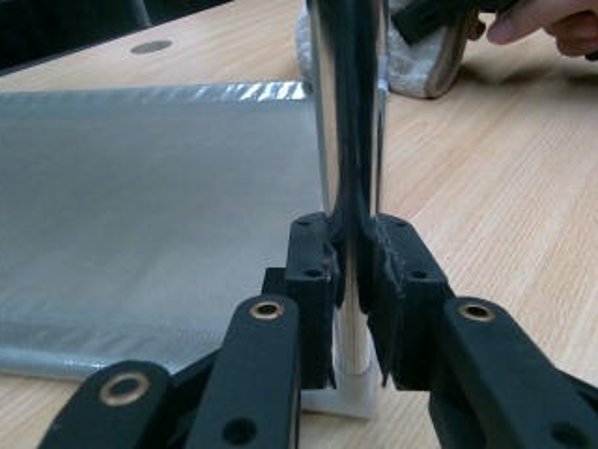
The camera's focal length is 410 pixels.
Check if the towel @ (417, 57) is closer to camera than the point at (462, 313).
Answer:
Nope.
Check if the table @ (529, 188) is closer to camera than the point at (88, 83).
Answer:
Yep.
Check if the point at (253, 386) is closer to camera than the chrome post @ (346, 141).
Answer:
Yep.
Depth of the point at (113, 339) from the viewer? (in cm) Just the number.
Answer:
16.7
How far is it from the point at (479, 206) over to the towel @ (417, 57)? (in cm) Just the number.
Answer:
15.1
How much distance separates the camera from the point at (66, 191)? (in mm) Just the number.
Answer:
261
